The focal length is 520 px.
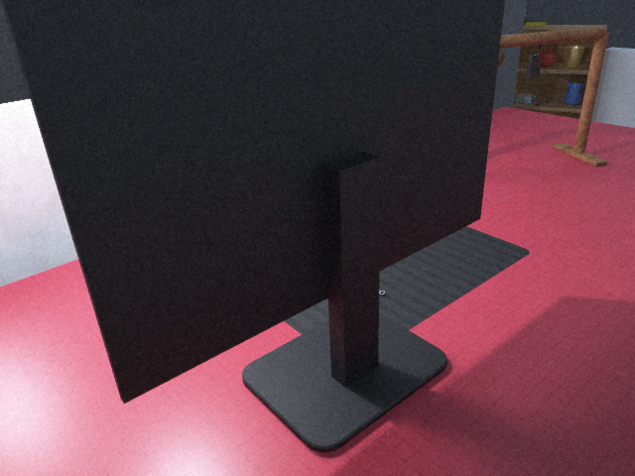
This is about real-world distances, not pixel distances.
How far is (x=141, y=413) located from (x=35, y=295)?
1.193 feet

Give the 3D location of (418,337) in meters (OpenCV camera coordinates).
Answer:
(0.133, 0.132, 0.682)

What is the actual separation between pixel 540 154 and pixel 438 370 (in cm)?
89.5

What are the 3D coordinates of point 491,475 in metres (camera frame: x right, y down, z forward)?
(0.171, 0.234, 0.507)

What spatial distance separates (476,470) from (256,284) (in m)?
0.287

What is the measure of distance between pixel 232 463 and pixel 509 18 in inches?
77.49

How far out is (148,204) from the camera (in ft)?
1.305

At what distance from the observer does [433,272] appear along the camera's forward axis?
2.762 feet

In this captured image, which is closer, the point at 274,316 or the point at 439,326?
the point at 274,316

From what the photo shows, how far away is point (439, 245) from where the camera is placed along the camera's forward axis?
0.920 meters

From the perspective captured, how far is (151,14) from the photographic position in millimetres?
352

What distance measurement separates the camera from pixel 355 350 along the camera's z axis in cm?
59.5

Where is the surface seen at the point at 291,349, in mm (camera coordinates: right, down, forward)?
(-34, 145, 672)

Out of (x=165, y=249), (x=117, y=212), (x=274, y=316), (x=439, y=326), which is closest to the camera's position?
(x=117, y=212)

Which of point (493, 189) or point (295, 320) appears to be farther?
point (493, 189)

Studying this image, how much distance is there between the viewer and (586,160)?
1245 mm

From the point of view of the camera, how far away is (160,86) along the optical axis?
0.373 m

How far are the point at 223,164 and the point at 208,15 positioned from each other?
0.114 meters

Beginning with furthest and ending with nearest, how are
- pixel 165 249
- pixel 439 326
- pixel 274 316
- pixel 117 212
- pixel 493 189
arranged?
pixel 493 189, pixel 439 326, pixel 274 316, pixel 165 249, pixel 117 212

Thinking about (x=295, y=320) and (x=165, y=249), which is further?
(x=295, y=320)

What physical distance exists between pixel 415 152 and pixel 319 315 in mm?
288

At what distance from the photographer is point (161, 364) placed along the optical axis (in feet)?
1.497

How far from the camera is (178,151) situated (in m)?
0.399
